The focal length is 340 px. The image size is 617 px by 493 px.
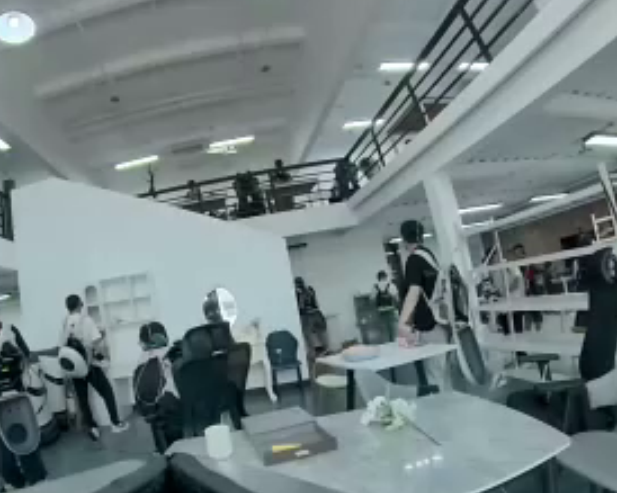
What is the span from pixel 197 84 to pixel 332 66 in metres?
2.67

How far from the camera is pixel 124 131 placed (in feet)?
22.26

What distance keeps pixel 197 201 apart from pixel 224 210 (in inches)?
21.08

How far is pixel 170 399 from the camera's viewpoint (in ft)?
5.59

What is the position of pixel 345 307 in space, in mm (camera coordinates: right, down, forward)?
(777, 1215, 7171)

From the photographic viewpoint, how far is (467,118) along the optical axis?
3747mm

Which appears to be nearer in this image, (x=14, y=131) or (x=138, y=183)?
(x=14, y=131)

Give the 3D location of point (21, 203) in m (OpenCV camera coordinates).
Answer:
(-3.947, -0.752, 3.662)

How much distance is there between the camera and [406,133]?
5426 mm

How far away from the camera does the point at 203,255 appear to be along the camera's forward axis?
4353 millimetres

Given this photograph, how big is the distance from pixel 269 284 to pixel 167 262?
4.555ft

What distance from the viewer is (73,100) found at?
17.696ft

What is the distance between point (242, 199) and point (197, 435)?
16.606ft

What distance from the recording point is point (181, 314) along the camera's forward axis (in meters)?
4.07

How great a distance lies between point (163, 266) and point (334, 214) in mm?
3532

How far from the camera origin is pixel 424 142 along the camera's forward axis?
4.37 meters

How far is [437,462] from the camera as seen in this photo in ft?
2.78

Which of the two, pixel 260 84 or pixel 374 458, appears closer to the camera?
pixel 374 458

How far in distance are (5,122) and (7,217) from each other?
1.77 m

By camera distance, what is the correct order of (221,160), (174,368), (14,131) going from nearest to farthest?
(174,368)
(14,131)
(221,160)

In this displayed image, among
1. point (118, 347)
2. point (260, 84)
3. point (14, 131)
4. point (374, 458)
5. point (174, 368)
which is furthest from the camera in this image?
point (260, 84)

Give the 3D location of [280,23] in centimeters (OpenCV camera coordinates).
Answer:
(-25.8, -420.5, 611.9)

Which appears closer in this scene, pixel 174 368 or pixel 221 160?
pixel 174 368
